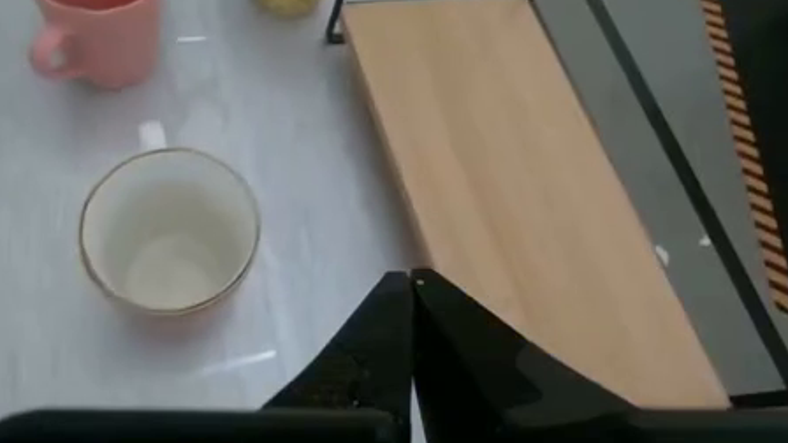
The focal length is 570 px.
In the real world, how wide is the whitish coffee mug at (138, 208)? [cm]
Roughly 9 cm.
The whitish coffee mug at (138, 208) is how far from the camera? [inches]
It's about 12 in away.
